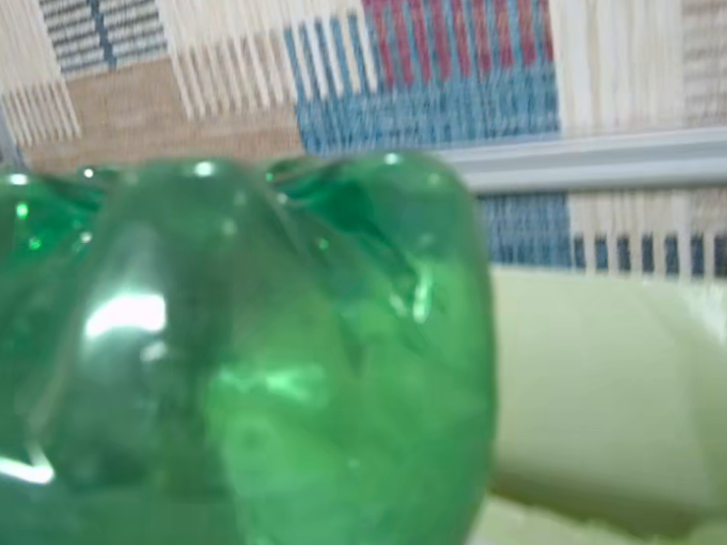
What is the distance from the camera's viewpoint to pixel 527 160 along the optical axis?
1.677 ft

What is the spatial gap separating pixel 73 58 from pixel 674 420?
60.6cm

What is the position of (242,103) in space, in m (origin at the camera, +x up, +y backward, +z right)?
(0.147, -0.604, -0.117)

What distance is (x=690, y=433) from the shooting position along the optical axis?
0.466m

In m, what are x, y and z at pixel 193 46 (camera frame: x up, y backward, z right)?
(0.198, -0.595, -0.162)

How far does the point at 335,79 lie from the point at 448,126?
10.0cm

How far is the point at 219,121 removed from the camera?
0.621 metres

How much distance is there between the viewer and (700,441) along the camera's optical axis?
18.26 inches

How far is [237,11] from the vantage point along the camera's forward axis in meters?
0.565

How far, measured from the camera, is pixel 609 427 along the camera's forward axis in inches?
19.35

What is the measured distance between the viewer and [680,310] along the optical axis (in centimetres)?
45.1

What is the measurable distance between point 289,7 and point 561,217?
26.8 cm

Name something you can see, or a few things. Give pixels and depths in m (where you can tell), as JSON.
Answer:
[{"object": "bin", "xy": [639, 388], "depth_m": 0.475}, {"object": "green plastic bottle", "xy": [188, 420]}]

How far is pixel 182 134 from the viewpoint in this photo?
644 millimetres
